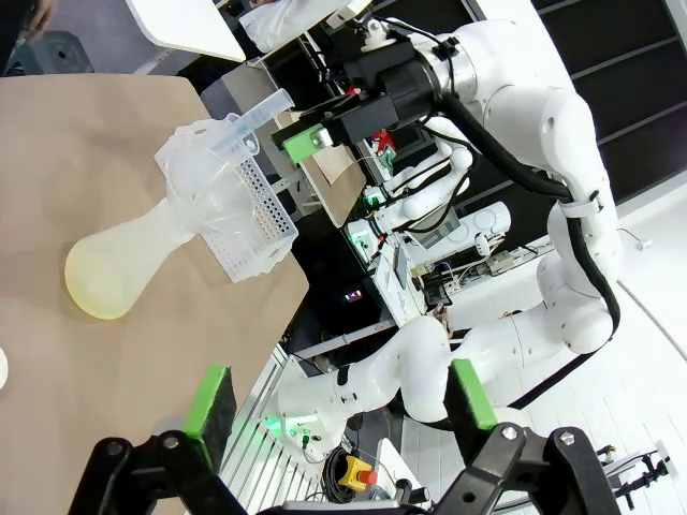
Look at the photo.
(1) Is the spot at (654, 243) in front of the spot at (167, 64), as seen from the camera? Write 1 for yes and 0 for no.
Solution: 0
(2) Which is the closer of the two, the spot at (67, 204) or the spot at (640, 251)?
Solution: the spot at (67, 204)
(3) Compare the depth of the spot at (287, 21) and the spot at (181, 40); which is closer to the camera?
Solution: the spot at (181, 40)
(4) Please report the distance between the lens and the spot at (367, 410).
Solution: 2.6 ft
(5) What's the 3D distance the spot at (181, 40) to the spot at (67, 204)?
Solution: 2.3 ft
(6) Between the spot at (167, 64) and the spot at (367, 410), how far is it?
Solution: 8.7 ft
